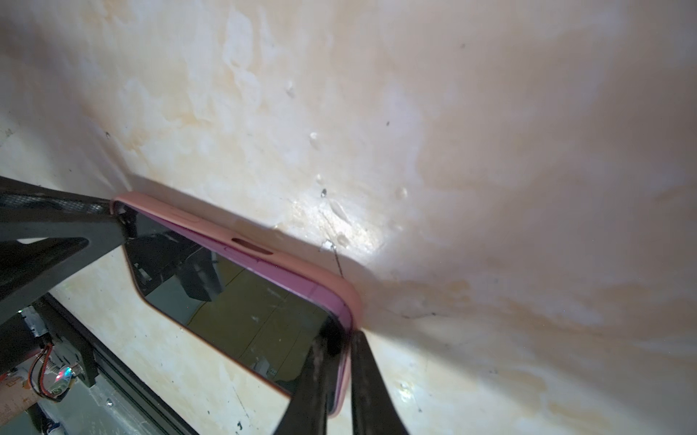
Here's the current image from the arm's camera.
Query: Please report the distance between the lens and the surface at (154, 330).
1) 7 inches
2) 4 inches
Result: 1) 7 inches
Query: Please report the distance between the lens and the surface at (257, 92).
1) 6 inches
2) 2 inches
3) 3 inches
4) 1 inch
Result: 3) 3 inches
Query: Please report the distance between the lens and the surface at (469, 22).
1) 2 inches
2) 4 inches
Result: 1) 2 inches
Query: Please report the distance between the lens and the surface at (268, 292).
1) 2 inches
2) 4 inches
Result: 2) 4 inches
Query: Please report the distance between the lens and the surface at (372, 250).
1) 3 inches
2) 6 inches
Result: 1) 3 inches
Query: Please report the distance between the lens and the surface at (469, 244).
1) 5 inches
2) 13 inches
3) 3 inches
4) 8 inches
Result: 3) 3 inches
